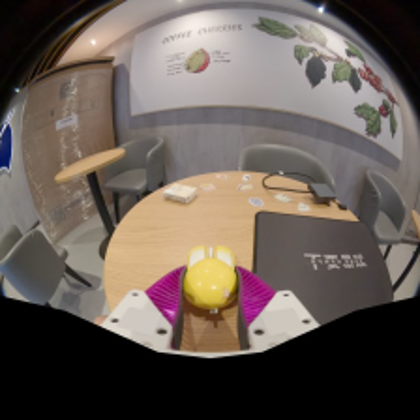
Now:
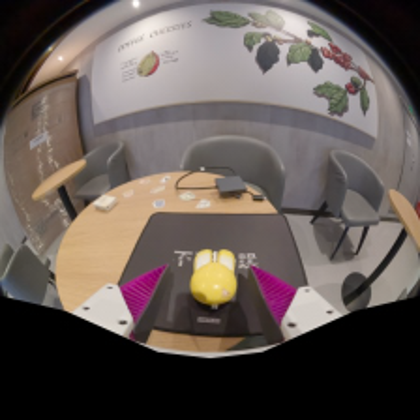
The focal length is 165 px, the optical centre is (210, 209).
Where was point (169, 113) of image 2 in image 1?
[217, 114]
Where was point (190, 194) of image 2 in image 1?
[284, 195]
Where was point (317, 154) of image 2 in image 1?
[354, 172]
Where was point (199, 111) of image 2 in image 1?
[249, 116]
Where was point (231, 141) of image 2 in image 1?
[282, 150]
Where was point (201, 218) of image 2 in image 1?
[311, 221]
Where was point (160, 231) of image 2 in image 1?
[277, 232]
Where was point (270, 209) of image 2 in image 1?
[354, 217]
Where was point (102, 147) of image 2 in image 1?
[138, 140]
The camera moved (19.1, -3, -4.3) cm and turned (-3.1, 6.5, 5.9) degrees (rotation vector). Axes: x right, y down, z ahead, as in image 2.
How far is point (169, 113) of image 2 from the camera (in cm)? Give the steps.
Same point in image 1: (217, 114)
Lens distortion: too large to triangulate
Depth ≈ 121.1 cm
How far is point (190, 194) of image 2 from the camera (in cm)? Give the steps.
Same point in image 1: (284, 195)
Lens distortion: too large to triangulate
Depth ≈ 44.5 cm
